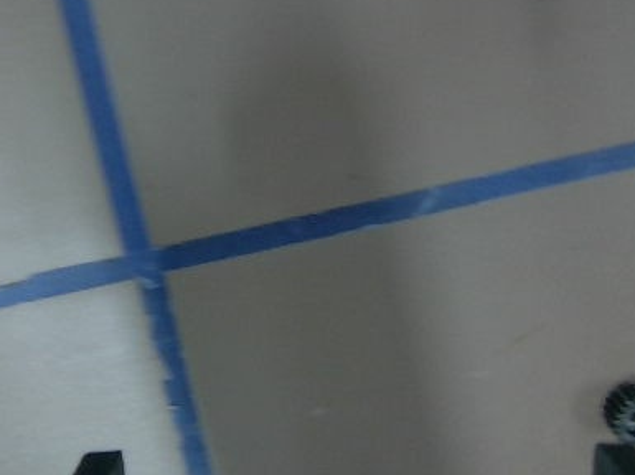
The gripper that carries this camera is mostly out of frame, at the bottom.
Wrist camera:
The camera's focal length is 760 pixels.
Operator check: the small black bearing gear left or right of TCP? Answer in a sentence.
To center on the small black bearing gear, the arm must translate right.
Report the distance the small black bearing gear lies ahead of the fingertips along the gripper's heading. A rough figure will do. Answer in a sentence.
Depth-wise, along the approach, the small black bearing gear lies in front of the fingers by 13 centimeters.
